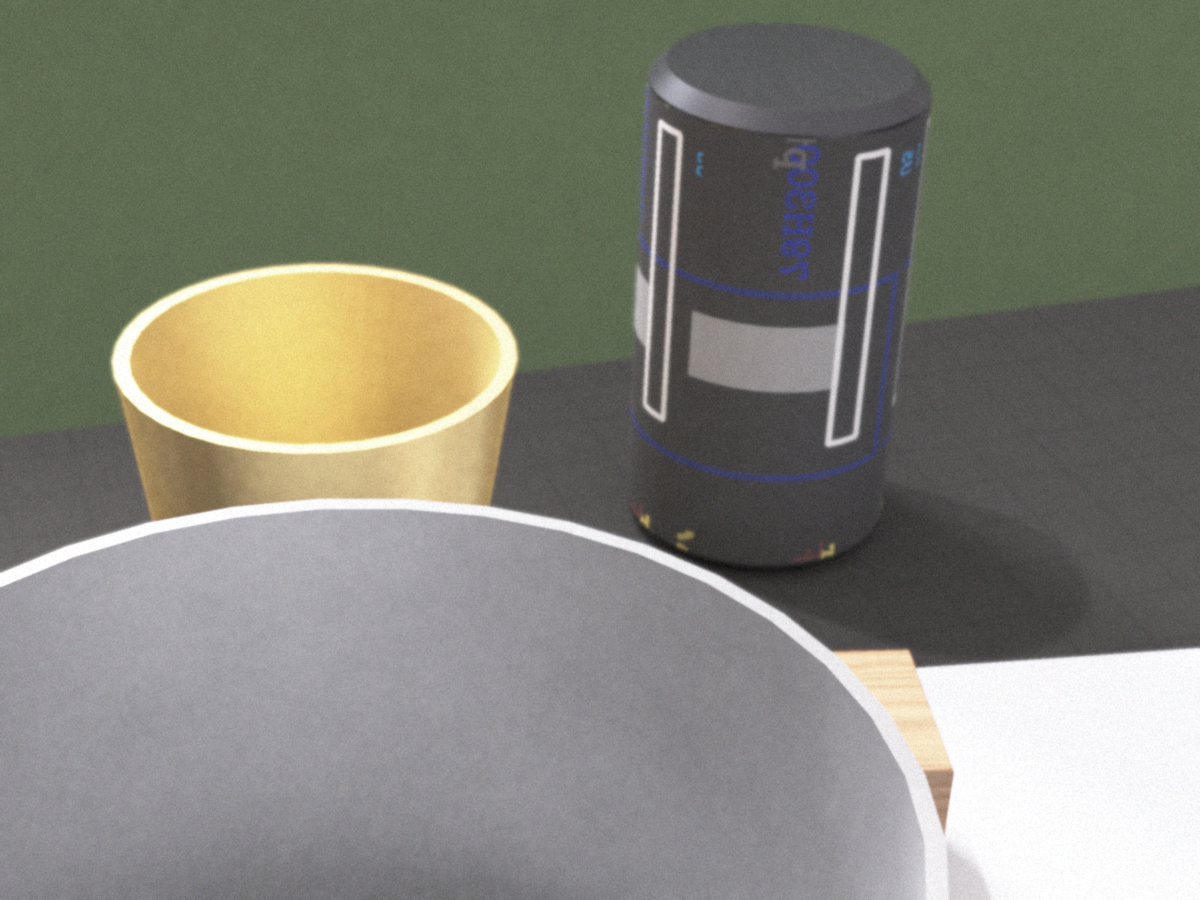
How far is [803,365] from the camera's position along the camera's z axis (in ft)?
1.631

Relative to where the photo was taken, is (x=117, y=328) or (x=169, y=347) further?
(x=117, y=328)

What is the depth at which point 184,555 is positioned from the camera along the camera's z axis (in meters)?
0.367

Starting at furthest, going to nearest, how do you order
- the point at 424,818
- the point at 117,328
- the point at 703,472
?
the point at 117,328 → the point at 703,472 → the point at 424,818

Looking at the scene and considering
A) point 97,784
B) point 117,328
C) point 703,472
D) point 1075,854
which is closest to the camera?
point 97,784

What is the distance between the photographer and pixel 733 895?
0.376m

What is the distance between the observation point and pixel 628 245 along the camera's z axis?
89.3 centimetres

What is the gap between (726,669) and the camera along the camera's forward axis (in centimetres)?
35.8

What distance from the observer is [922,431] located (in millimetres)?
595

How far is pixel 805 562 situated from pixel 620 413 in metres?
0.092

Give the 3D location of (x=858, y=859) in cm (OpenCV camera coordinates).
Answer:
(4.1, 6.4, 33.5)

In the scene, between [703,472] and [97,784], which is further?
[703,472]

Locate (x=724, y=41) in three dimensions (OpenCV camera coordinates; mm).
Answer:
(30, -97, 506)

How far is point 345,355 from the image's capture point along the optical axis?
0.478 metres

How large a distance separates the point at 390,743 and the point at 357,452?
0.055 metres

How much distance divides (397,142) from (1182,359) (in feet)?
1.098

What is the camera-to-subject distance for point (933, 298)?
3.146ft

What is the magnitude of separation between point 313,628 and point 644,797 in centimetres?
6.7

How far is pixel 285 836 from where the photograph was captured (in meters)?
0.403

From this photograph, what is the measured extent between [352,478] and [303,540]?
0.037 m

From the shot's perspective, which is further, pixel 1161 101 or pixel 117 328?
pixel 1161 101

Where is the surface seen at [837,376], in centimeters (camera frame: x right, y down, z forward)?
(5.6, -1.7, 50.2)

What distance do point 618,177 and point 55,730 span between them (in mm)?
544
